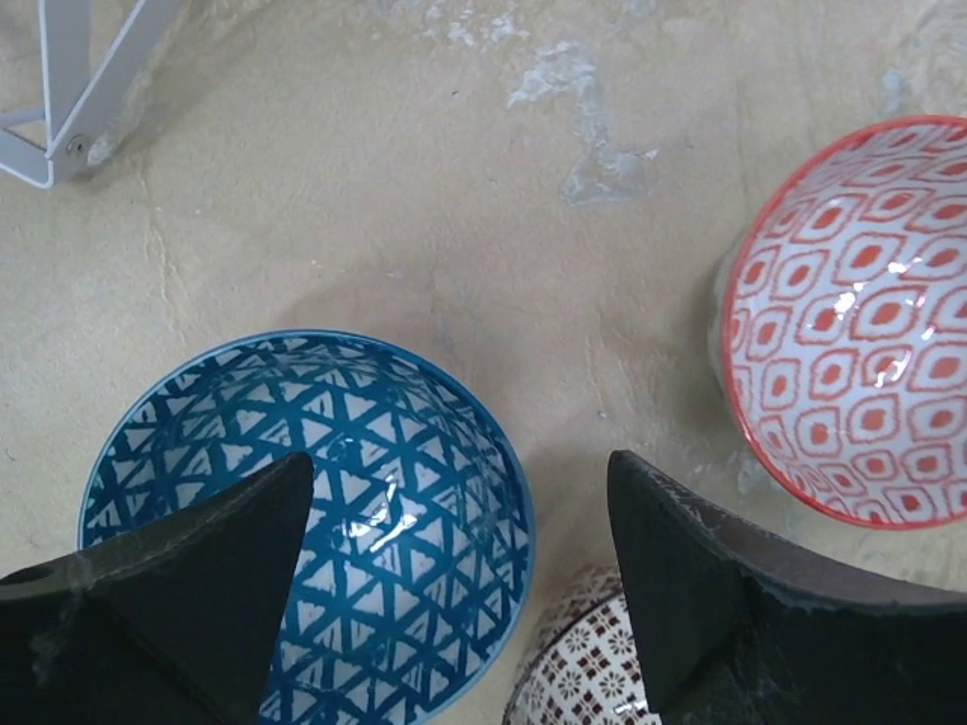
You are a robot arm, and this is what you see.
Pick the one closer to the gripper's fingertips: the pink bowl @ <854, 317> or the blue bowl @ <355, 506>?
The blue bowl.
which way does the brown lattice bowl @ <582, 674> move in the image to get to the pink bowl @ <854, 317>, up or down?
Up.
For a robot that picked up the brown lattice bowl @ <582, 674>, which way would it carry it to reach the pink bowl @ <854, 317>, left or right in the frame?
Right.
